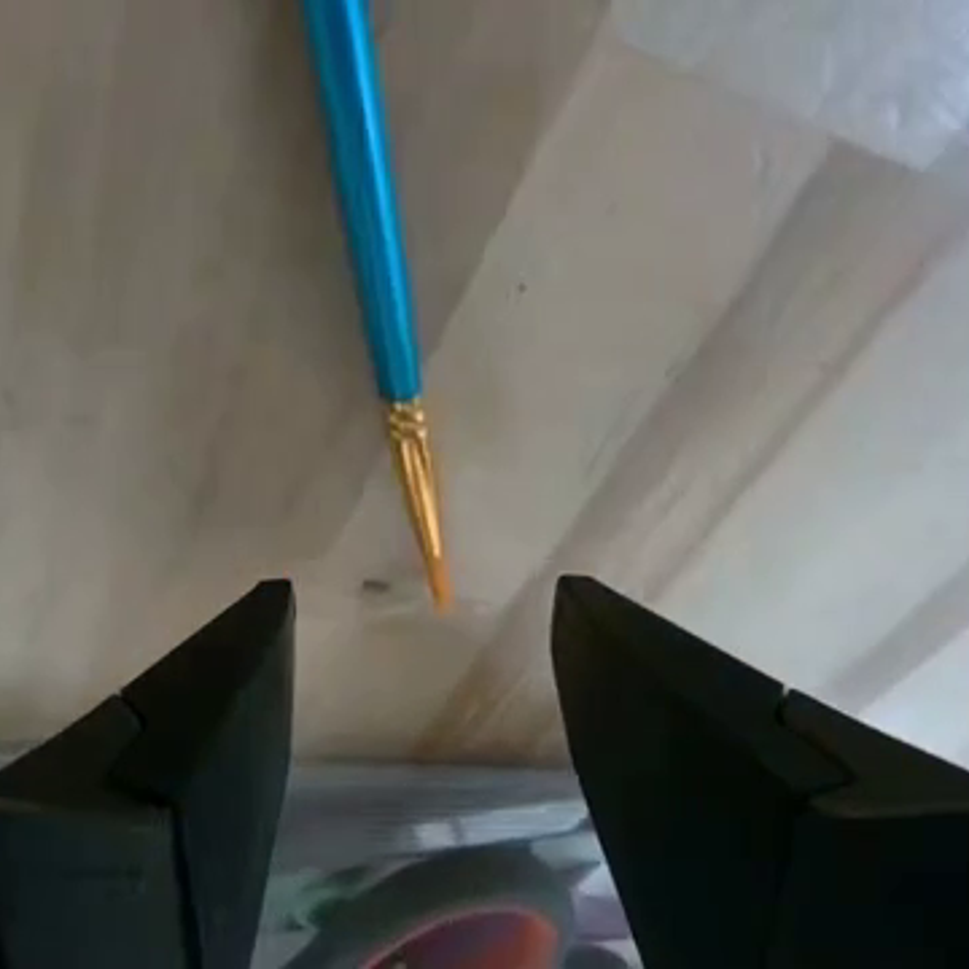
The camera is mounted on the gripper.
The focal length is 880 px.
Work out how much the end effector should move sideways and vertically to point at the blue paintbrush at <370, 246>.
Left 0.010 m / up 0.047 m
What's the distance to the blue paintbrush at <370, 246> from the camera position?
Roughly 0.084 m
